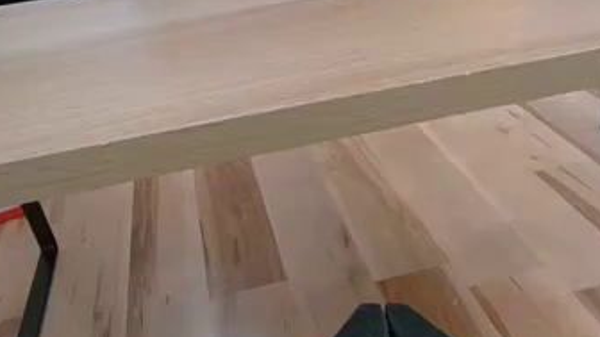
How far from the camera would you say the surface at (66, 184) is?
14.8 centimeters.

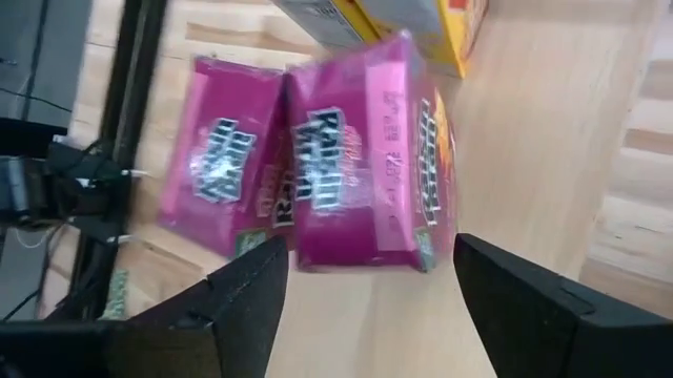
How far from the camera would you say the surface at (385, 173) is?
9.9 centimeters.

